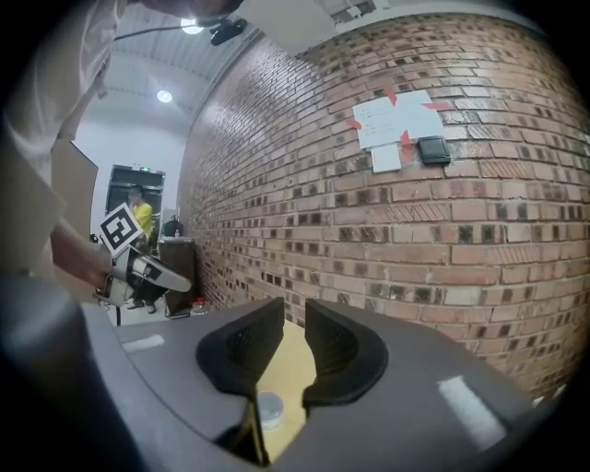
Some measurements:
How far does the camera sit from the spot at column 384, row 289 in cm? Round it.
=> 38
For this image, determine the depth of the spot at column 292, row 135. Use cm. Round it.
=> 63
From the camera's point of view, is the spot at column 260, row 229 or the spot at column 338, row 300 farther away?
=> spot at column 260, row 229
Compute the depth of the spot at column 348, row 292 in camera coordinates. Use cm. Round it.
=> 46
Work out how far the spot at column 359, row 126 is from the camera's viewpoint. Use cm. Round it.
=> 42
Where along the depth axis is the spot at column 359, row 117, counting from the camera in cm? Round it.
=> 42
